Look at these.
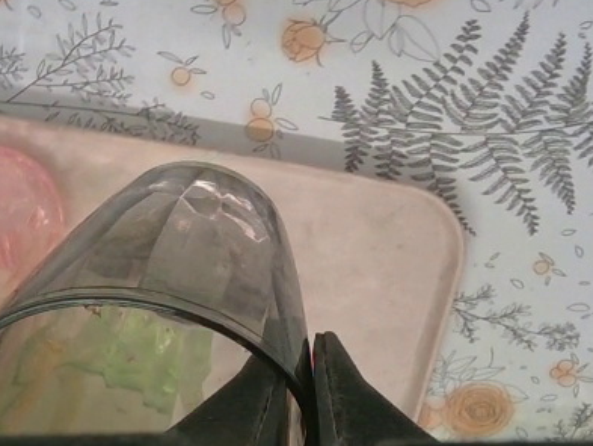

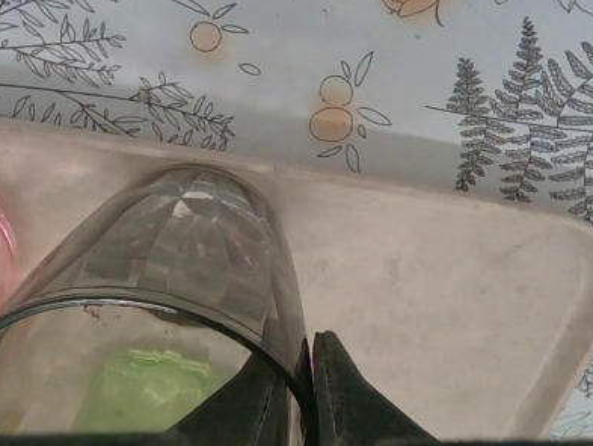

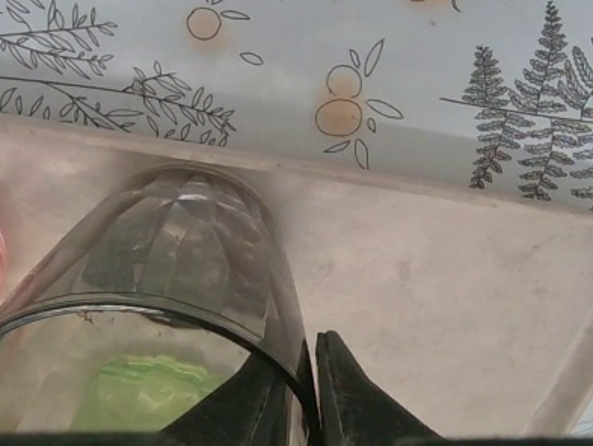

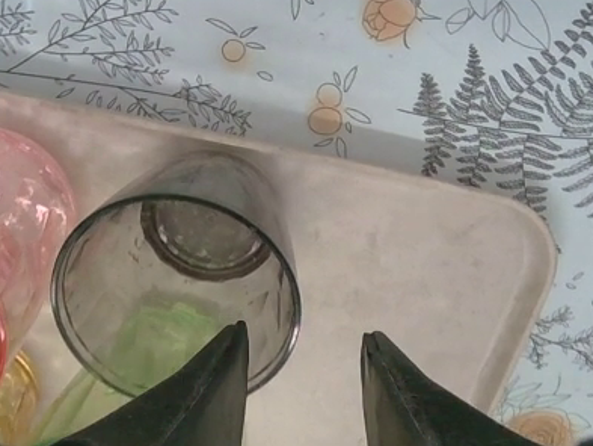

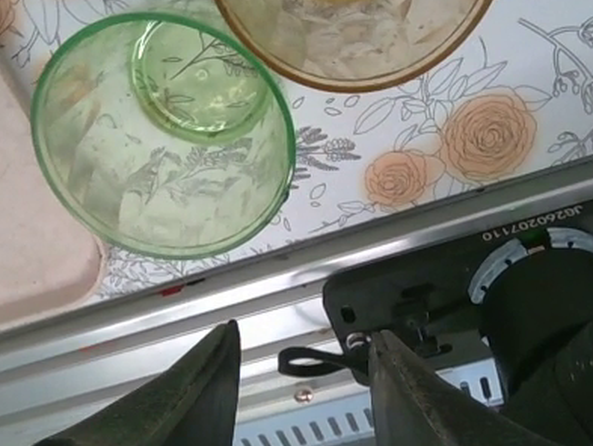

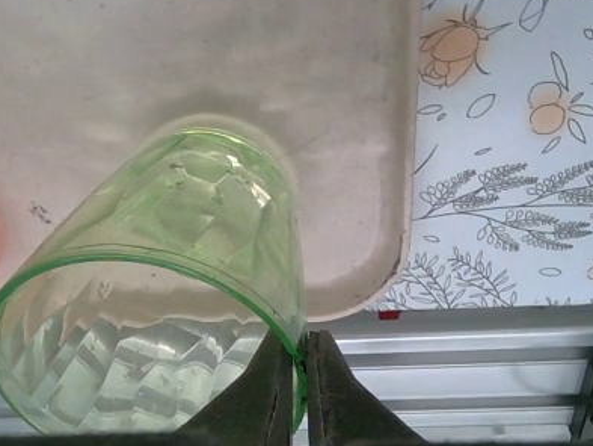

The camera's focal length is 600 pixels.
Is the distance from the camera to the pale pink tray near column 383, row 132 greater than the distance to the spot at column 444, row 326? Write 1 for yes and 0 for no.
0
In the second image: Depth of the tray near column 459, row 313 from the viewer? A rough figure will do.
21 centimeters
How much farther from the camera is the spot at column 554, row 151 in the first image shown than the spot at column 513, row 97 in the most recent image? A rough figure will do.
10 centimeters
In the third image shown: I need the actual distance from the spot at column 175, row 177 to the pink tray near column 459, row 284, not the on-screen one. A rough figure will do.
10 centimeters
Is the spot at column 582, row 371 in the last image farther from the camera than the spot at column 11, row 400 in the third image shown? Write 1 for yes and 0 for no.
1
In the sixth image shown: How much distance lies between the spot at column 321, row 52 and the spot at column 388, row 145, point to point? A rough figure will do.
4 centimeters
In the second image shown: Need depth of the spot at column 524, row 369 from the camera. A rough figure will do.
22 centimeters
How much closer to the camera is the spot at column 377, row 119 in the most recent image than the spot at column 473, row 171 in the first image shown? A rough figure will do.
10 centimeters
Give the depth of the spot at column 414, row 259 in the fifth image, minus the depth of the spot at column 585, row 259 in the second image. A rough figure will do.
8 centimeters
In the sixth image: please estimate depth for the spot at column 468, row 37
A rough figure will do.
17 centimeters
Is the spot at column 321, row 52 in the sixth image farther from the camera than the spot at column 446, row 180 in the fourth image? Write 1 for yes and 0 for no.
0
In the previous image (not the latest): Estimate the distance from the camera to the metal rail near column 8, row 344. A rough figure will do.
31 centimeters
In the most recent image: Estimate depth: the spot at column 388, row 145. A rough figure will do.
19 centimeters
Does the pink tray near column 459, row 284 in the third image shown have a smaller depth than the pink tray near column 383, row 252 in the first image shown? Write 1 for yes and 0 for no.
1
